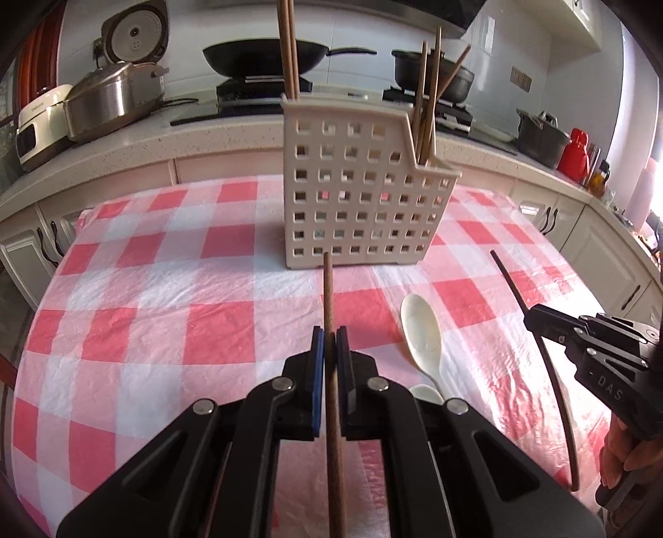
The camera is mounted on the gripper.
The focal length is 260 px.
depth reading for the surface at (437, 138) (mm) = 371
the surface at (403, 237) observed depth (mm) = 227
extra camera distance the surface at (438, 140) compared to the surface at (232, 220) (mm) = 86
real distance the surface at (232, 220) to the surface at (437, 138) (mm) = 357
camera range to the surface at (542, 292) (mm) = 252
lens-to-surface at (535, 299) distance (mm) = 241
